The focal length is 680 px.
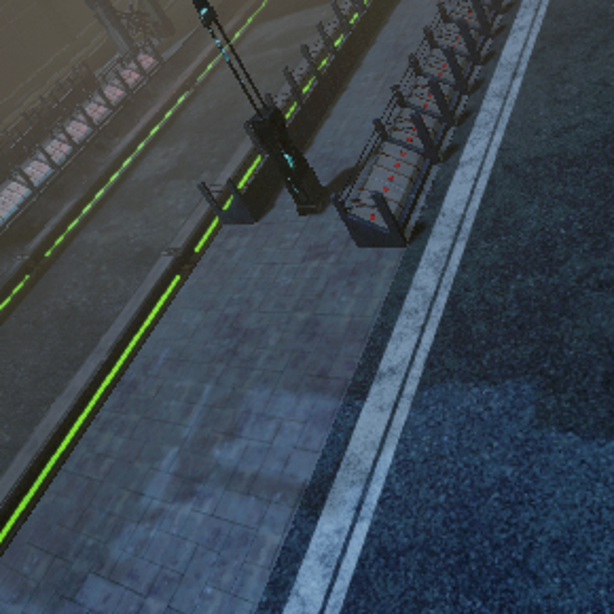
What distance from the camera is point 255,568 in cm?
949

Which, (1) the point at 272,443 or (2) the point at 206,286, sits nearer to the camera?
(1) the point at 272,443

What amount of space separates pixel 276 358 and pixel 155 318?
5070 millimetres

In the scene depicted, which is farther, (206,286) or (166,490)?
(206,286)

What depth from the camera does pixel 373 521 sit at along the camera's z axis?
921 centimetres

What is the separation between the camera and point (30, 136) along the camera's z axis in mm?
26380

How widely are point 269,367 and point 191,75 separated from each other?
17.6 meters

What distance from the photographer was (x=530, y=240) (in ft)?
36.7

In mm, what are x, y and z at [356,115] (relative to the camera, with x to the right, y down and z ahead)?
(1208, -4841, 16479)

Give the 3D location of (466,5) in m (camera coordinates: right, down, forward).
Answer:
(4.06, -7.73, 16.59)

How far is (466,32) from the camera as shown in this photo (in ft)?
48.8

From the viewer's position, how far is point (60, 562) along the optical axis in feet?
36.1

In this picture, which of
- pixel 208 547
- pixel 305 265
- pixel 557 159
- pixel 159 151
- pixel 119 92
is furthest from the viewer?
pixel 119 92

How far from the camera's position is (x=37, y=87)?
34.4 meters

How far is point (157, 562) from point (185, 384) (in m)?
3.17

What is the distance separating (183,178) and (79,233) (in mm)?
3946

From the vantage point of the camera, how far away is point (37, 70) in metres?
37.6

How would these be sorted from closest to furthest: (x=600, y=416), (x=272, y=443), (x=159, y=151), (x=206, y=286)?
(x=600, y=416)
(x=272, y=443)
(x=206, y=286)
(x=159, y=151)

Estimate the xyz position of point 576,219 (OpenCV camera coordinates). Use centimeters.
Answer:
(421, -148, 1106)

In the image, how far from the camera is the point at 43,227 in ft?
72.9

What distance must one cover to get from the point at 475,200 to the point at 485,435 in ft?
15.6

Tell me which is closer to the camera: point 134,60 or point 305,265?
point 305,265

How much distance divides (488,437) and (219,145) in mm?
14953
